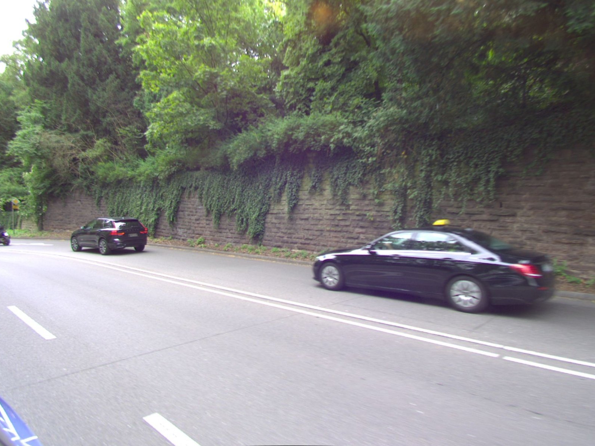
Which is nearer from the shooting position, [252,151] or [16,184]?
[252,151]

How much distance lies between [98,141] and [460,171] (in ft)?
82.5

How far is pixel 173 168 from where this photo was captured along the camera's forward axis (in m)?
19.6

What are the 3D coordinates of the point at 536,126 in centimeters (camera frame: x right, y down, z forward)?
(564, -222, 884)

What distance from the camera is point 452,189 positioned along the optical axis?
10.2 metres

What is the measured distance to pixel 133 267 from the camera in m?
13.0

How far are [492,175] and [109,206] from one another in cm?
2322

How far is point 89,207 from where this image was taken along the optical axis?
86.3ft

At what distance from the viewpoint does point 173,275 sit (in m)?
10.8

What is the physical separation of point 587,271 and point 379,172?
6765 mm

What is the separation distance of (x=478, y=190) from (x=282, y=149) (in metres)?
6.94

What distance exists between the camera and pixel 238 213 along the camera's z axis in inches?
645

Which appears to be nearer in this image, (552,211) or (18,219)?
(552,211)

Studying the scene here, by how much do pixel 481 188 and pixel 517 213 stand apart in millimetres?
1024

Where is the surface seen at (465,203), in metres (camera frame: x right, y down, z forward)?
(4.49, -0.52, 9.96)

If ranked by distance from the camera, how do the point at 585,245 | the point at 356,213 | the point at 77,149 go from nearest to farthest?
the point at 585,245 → the point at 356,213 → the point at 77,149

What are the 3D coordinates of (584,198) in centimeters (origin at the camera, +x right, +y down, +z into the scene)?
(630, -52, 820)

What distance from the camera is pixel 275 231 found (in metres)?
15.0

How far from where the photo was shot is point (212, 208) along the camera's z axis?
1779cm

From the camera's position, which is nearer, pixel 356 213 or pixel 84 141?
pixel 356 213

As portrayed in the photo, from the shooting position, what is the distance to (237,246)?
16770 mm

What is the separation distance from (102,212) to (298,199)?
58.0 feet

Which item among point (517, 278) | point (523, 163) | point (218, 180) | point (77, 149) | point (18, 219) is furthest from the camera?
point (18, 219)
